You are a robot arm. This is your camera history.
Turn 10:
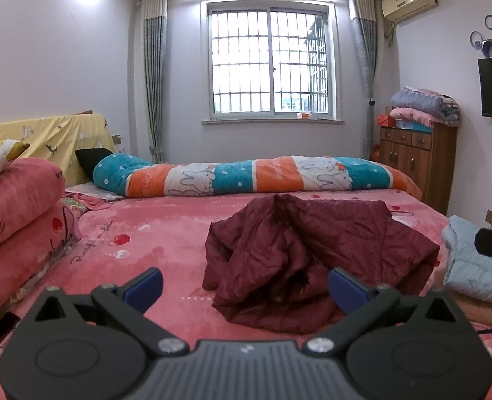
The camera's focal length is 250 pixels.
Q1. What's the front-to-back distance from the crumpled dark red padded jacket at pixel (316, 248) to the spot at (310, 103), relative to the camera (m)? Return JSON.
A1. {"answer_m": 2.01}

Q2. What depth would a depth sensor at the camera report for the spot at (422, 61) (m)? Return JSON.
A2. {"answer_m": 1.63}

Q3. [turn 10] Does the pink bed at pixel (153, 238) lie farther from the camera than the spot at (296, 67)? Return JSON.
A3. {"answer": false}

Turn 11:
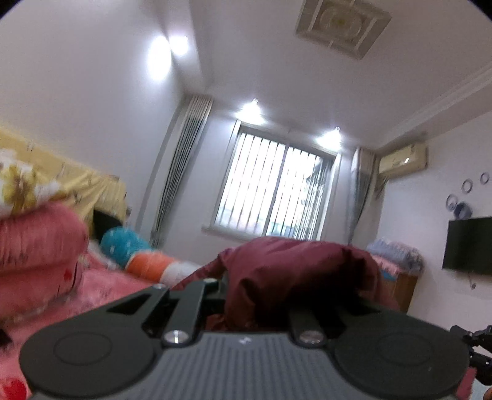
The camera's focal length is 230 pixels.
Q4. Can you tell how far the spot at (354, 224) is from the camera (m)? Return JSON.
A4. {"answer_m": 2.51}

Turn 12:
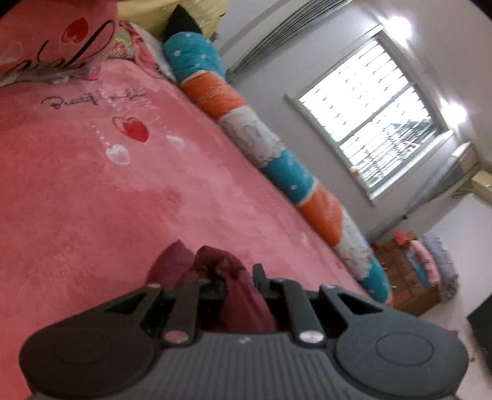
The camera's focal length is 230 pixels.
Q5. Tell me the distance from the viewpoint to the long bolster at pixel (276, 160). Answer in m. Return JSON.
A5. {"answer_m": 0.84}

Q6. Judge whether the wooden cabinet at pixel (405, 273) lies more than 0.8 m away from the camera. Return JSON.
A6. {"answer": true}

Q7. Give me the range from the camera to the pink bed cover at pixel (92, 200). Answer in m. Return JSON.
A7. {"answer_m": 0.23}

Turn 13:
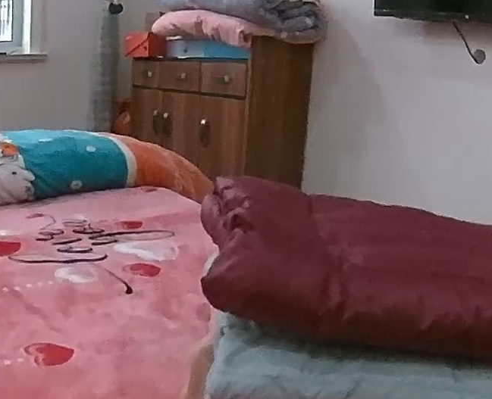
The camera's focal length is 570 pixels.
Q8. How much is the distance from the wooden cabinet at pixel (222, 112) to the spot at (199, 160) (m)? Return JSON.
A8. {"answer_m": 0.23}

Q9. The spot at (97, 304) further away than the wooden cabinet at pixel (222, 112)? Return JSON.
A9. {"answer": false}

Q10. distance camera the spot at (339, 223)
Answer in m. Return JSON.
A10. {"answer_m": 0.45}

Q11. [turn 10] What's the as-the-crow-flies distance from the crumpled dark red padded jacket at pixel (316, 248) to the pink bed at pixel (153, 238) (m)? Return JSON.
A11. {"answer_m": 0.56}

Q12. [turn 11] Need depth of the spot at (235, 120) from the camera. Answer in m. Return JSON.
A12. {"answer_m": 2.62}

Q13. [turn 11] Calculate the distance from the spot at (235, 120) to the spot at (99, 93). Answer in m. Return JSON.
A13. {"answer_m": 1.74}

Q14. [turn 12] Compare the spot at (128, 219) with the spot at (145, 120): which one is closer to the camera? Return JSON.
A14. {"answer": "spot at (128, 219)"}

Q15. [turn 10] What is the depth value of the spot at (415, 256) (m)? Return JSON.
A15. {"answer_m": 0.39}

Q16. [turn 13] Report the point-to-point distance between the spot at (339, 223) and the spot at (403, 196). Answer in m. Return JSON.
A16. {"answer_m": 1.35}

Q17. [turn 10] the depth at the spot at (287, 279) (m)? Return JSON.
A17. {"answer_m": 0.44}

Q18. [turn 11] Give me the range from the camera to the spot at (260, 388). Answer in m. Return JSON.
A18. {"answer_m": 0.04}

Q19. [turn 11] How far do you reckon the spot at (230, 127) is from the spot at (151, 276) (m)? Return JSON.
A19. {"answer_m": 2.04}

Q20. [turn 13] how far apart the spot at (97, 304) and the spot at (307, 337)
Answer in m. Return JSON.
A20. {"answer_m": 0.37}

